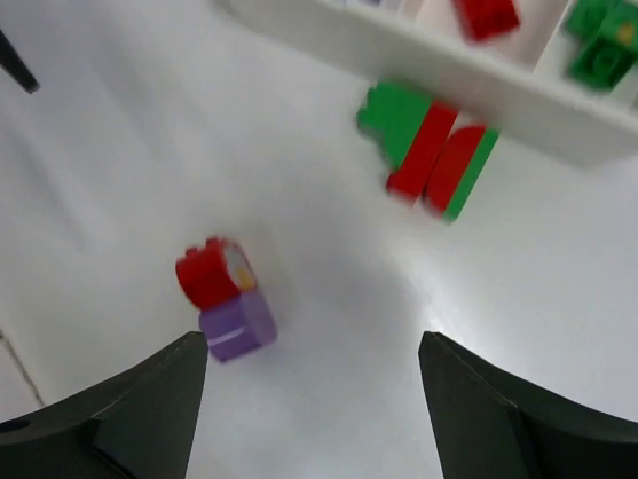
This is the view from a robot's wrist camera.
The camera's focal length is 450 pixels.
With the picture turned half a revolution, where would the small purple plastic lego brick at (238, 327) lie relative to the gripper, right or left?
right
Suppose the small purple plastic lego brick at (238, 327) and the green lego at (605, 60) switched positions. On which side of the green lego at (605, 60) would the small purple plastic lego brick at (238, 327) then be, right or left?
right
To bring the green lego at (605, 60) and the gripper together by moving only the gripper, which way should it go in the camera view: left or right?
right
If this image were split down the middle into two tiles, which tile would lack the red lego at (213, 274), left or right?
right
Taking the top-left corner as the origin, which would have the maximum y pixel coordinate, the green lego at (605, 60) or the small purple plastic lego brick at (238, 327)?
the small purple plastic lego brick
